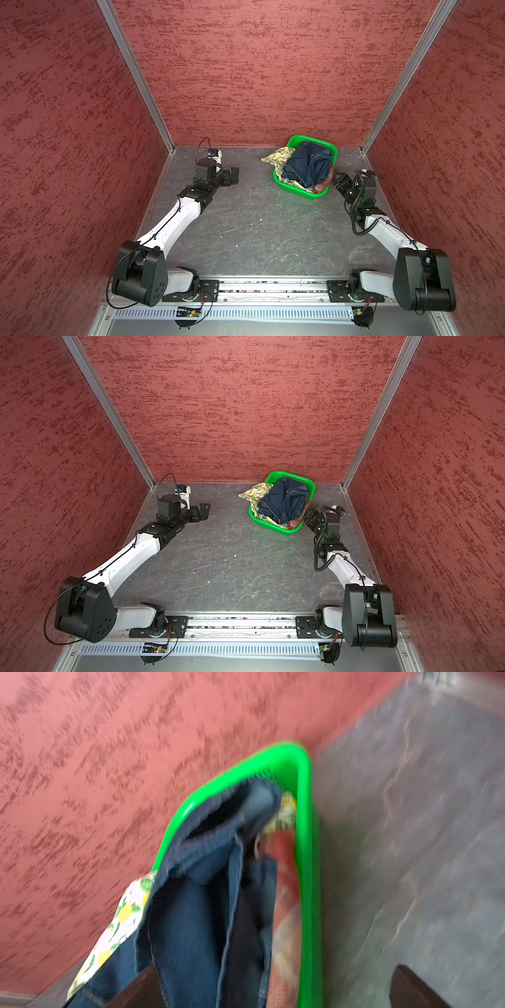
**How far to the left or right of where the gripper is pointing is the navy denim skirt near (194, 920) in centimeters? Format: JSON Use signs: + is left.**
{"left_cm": 6.3}

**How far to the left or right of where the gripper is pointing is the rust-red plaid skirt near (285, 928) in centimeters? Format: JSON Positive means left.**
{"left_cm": -1.1}

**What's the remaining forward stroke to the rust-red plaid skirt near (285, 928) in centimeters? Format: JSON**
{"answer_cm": 6.8}

